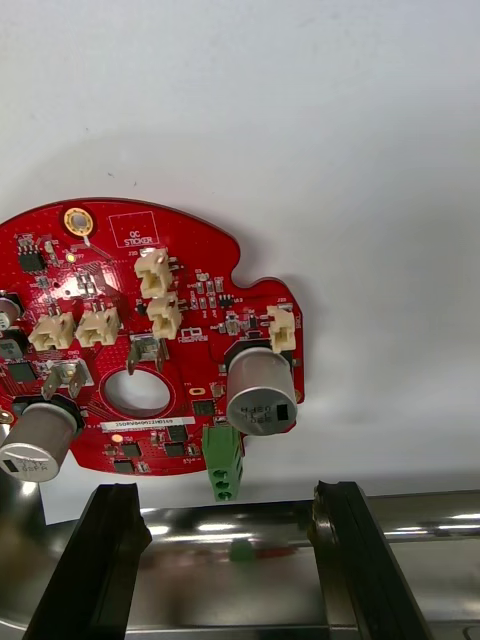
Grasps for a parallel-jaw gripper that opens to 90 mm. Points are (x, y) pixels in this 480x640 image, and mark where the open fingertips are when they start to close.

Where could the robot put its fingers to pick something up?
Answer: [[170, 455], [277, 446]]

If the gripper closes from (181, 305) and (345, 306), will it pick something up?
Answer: No

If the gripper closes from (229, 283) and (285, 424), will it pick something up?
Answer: Yes

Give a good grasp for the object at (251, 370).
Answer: [[201, 365], [314, 374]]

